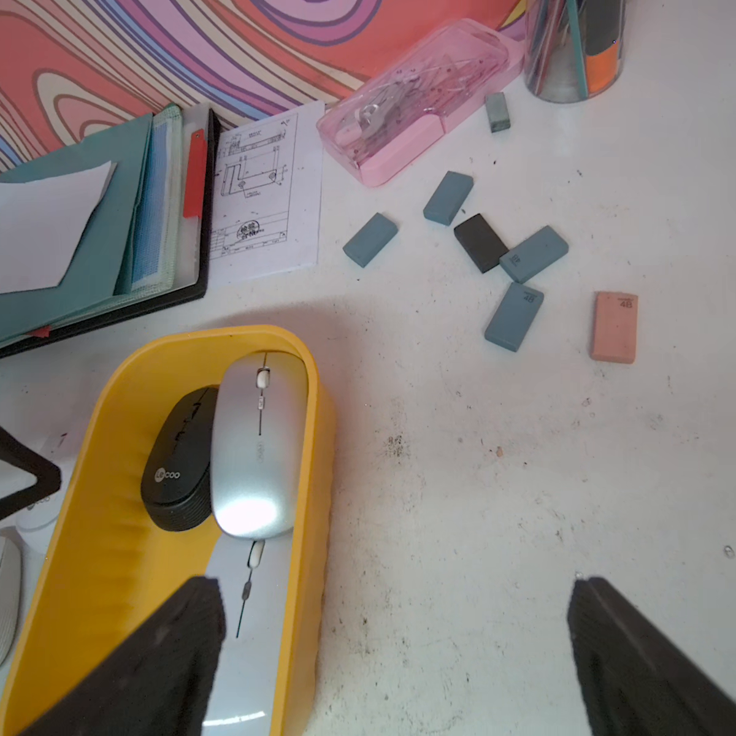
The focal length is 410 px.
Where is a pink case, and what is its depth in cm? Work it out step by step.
Position in the image: (462, 65)
Edge pixels: (338, 161), (498, 33)
Size in the image = sqrt((498 - 338)**2 + (161 - 33)**2) = 205 px
Real size ~ 20.2 cm
Distance from the camera = focal length * real size / size in the image = 410 * 20.2 / 205 = 40.4 cm
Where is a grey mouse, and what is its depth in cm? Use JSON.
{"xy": [261, 407], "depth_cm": 26.0}
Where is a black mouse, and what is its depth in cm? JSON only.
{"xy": [175, 479], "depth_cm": 28.8}
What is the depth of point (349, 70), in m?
0.457
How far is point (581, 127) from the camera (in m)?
0.368
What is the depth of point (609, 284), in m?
0.305
